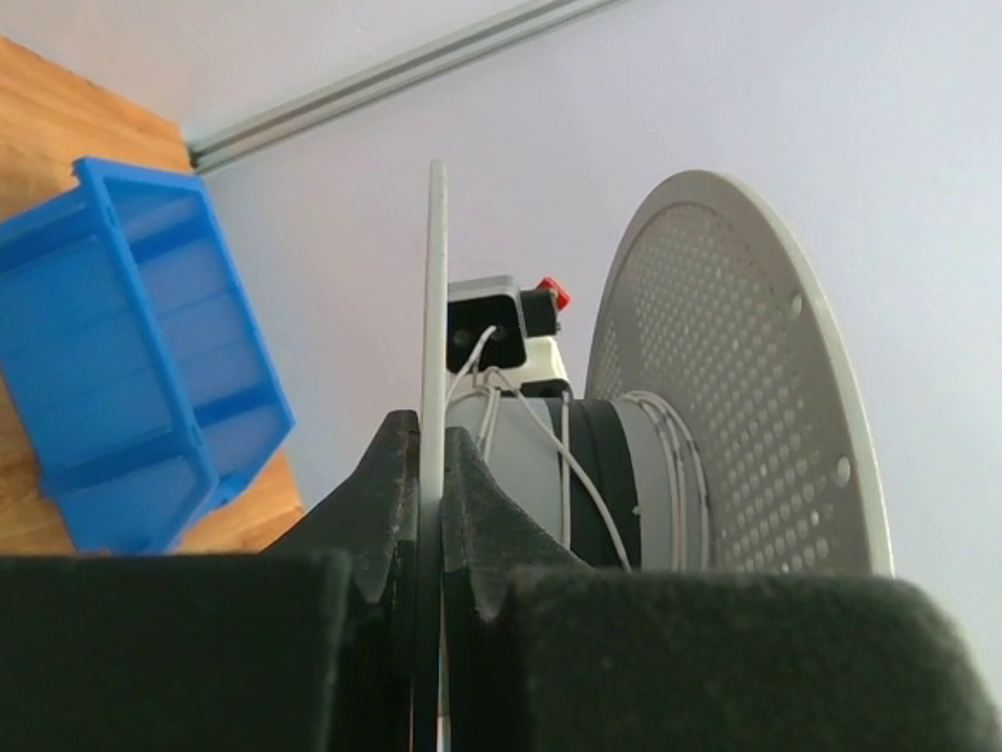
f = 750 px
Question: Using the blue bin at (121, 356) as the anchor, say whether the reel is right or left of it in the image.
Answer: Right.

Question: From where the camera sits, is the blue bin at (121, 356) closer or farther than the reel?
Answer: Farther.

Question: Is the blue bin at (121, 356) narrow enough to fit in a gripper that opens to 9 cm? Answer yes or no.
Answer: No.

